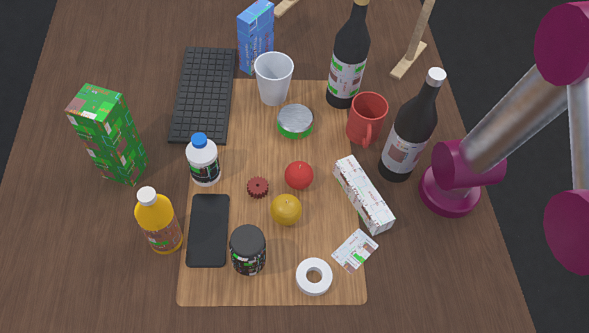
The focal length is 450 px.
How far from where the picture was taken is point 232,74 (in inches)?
44.29

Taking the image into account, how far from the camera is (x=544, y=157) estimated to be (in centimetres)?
224.2

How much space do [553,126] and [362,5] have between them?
6.267 ft

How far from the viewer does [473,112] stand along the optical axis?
237.5 cm

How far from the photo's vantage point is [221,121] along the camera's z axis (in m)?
1.04

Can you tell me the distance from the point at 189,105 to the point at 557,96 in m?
0.75

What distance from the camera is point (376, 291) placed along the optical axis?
2.843 feet

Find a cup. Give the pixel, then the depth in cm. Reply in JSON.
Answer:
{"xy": [274, 70], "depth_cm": 108.6}

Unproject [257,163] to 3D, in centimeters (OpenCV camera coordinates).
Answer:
(-8.2, -0.7, 100.5)

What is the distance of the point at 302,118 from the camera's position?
40.74 inches

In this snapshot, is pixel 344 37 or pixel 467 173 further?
pixel 344 37

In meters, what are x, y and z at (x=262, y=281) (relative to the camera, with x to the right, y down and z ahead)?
(-0.061, 0.219, 0.863)

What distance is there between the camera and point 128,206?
36.76 inches

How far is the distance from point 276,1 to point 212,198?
0.67 m

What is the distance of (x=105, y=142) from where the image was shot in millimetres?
829

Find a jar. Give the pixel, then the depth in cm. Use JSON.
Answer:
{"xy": [248, 250], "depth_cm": 78.7}

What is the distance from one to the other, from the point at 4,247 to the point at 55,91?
15.68 inches

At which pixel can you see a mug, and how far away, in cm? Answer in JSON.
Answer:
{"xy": [364, 125], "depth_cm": 98.8}

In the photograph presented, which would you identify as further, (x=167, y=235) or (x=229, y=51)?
(x=229, y=51)

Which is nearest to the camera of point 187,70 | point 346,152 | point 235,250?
point 235,250
